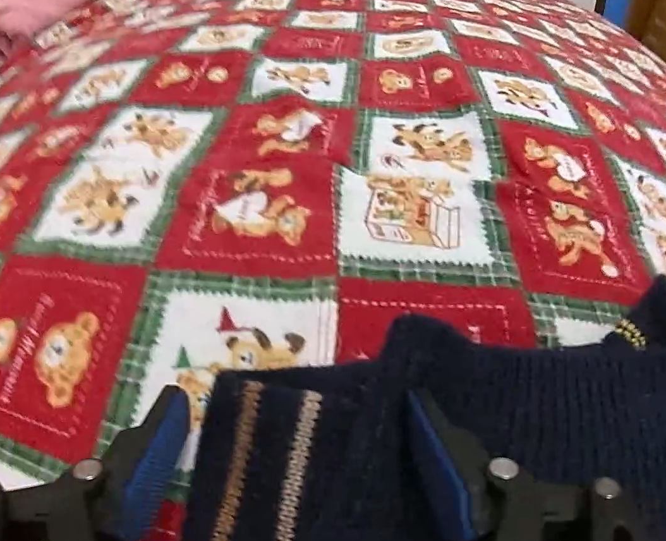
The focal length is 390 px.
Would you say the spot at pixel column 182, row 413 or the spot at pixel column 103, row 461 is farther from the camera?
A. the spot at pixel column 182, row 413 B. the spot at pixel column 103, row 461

A

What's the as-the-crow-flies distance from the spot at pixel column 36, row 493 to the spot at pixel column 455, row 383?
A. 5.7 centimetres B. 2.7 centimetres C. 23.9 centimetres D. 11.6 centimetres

D

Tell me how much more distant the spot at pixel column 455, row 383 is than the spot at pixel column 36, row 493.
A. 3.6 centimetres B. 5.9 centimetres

B

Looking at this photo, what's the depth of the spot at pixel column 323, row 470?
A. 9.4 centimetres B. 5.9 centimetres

A

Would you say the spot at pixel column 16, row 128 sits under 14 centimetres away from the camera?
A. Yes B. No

B

